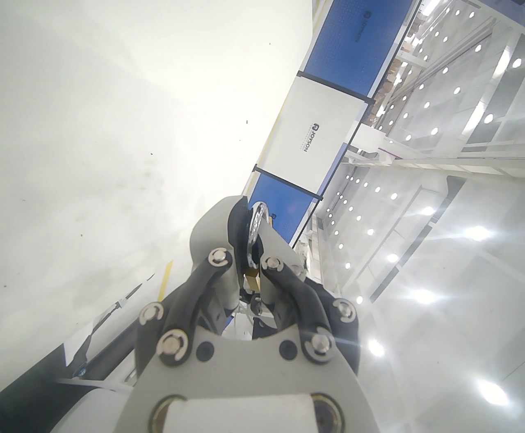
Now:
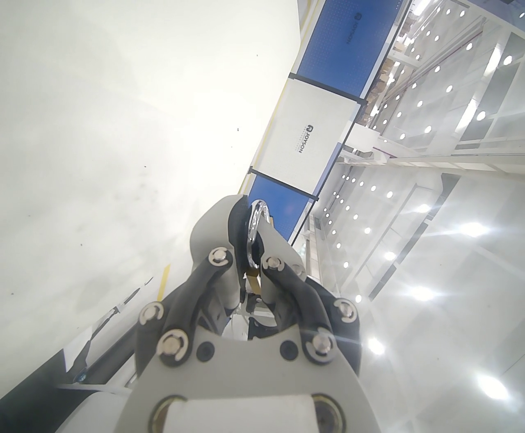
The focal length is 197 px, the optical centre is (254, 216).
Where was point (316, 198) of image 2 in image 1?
[321, 198]
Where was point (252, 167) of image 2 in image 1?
[256, 165]
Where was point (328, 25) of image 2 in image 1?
[336, 23]
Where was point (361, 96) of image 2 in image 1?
[369, 96]
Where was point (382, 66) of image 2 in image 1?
[389, 66]
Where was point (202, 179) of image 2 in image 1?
[208, 173]
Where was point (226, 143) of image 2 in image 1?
[233, 136]
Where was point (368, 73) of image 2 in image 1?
[376, 73]
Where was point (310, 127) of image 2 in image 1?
[316, 126]
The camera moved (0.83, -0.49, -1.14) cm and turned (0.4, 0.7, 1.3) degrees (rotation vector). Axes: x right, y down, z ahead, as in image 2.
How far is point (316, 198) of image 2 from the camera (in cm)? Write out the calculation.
Same point in image 1: (321, 198)
Lens distortion: small
With the camera's turn undone = (321, 198) rotated by (-0.4, -0.7, -1.3) degrees = (318, 198)
Parallax in x = 318 - 316 = 2 px, too small to triangulate
Estimated depth: about 307.7 cm
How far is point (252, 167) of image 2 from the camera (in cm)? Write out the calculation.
Same point in image 1: (256, 165)
Lens distortion: small
With the camera's turn undone = (256, 165) rotated by (-0.4, -0.7, -1.3) degrees = (252, 166)
Parallax in y = 166 - 167 = -1 px, too small to triangulate
Estimated depth: about 326.5 cm
